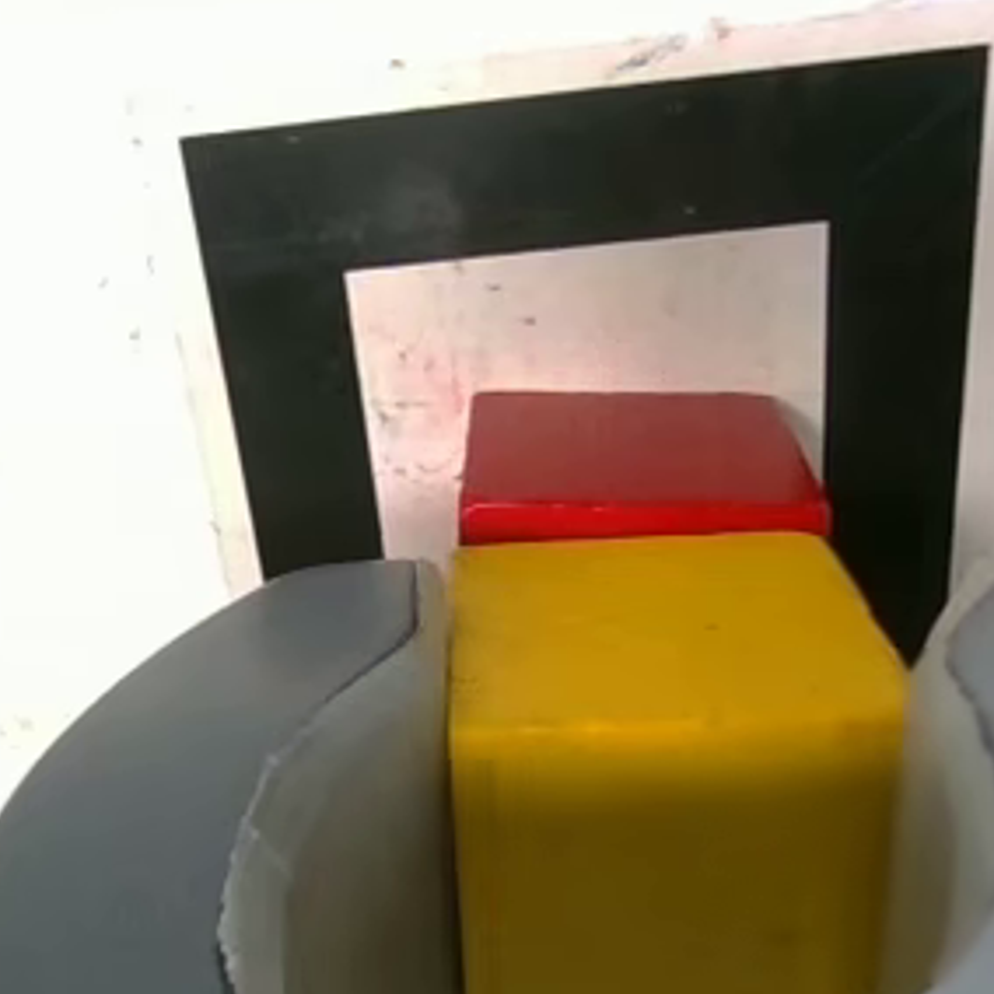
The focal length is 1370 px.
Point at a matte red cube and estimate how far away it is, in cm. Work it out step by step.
Location: (561, 467)
Edges: (467, 469), (806, 469)
Apparent span = 806 − 467 = 339 px
Actual span ≈ 3.9 cm
Depth = focal length × actual span / apparent span = 1370 × 3.9 / 339 = 15.8 cm
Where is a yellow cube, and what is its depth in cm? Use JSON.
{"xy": [677, 712], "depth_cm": 11.4}
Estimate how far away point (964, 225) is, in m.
0.169
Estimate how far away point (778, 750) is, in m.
0.111
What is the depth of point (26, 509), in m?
0.195
